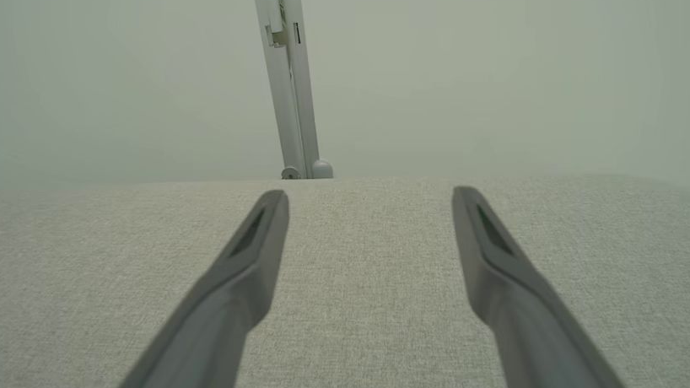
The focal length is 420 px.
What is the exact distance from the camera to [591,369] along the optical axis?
0.207 feet

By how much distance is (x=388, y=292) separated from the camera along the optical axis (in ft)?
0.992

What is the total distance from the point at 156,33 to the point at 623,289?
2.497ft

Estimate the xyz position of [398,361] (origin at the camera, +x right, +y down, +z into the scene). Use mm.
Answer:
(32, 99, 252)

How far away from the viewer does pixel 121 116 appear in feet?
2.633

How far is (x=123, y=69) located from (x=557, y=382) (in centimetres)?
85.8

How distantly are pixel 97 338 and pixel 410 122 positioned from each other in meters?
0.600

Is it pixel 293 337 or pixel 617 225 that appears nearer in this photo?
pixel 293 337

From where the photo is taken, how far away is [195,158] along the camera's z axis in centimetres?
83.2

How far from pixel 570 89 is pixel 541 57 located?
8.0 centimetres

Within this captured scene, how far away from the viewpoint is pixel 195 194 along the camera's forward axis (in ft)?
1.548

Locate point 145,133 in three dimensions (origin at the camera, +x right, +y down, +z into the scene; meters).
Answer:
(-0.391, -0.118, 0.814)

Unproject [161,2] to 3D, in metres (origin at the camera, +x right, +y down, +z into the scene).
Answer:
(-0.311, -0.325, 0.687)

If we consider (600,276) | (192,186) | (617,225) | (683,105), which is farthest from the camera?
(683,105)

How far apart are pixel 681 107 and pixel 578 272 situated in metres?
0.595

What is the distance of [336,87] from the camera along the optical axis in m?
0.744

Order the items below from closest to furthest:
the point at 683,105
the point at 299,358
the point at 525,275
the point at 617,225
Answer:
the point at 525,275 < the point at 299,358 < the point at 617,225 < the point at 683,105

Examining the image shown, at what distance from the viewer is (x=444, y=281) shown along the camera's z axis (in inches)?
12.09

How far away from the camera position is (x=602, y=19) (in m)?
0.637

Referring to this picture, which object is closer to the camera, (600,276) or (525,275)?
(525,275)

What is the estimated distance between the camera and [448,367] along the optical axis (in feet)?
0.807

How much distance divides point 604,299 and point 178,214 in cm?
38.0

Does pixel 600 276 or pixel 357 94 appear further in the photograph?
pixel 357 94
